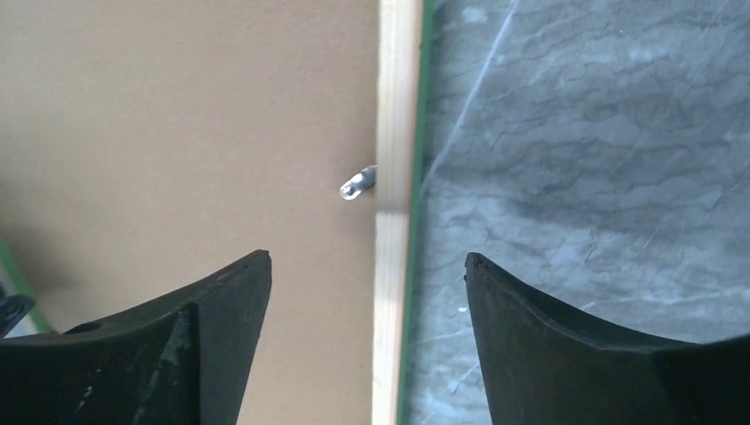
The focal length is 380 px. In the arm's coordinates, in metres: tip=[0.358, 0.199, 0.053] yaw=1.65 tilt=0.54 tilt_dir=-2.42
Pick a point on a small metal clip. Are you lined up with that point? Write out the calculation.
Small metal clip: at (360, 181)
Spot straight below the gripper: (393, 223)
Offset right in the image ≈ -0.018 m
Offset up in the image ≈ 0.016 m
Image right, in the arm's axes = (cos(yaw), sin(yaw)) = (cos(1.65), sin(1.65)) = (-0.079, 0.997)
Image up, in the arm's axes = (-sin(yaw), cos(yaw)) = (-0.997, -0.079)
Move = offset right * image right + offset up * image up = -0.018 * (-0.079, 0.997) + 0.016 * (-0.997, -0.079) = (-0.015, -0.019) m
Goal = tip + move = (0.358, 0.199) + (-0.015, -0.019) = (0.343, 0.180) m
Length of the move = sqrt((-0.015)^2 + (-0.019)^2) = 0.024 m
Lined up (within 0.02 m)? 0.024 >= 0.02, so no
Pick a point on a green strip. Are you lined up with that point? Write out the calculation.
Green strip: at (425, 44)
Spot straight below the gripper: (393, 223)
Offset right in the image ≈ 0.009 m
Offset up in the image ≈ 0.076 m
Image right, in the arm's axes = (cos(yaw), sin(yaw)) = (cos(1.65), sin(1.65)) = (-0.079, 0.997)
Image up, in the arm's axes = (-sin(yaw), cos(yaw)) = (-0.997, -0.079)
Move = offset right * image right + offset up * image up = 0.009 * (-0.079, 0.997) + 0.076 * (-0.997, -0.079) = (-0.076, 0.003) m
Goal = tip + move = (0.358, 0.199) + (-0.076, 0.003) = (0.282, 0.202) m
Length of the move = sqrt((-0.076)^2 + 0.003^2) = 0.076 m
Lined up (within 0.02 m)? 0.076 >= 0.02, so no
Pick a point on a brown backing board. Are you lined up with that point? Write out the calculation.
Brown backing board: at (188, 105)
Spot straight below the gripper: (393, 223)
Offset right in the image ≈ -0.116 m
Offset up in the image ≈ 0.045 m
Image right, in the arm's axes = (cos(yaw), sin(yaw)) = (cos(1.65), sin(1.65)) = (-0.079, 0.997)
Image up, in the arm's axes = (-sin(yaw), cos(yaw)) = (-0.997, -0.079)
Move = offset right * image right + offset up * image up = -0.116 * (-0.079, 0.997) + 0.045 * (-0.997, -0.079) = (-0.036, -0.119) m
Goal = tip + move = (0.358, 0.199) + (-0.036, -0.119) = (0.322, 0.080) m
Length of the move = sqrt((-0.036)^2 + (-0.119)^2) = 0.124 m
Lined up (within 0.02 m)? 0.124 >= 0.02, so no
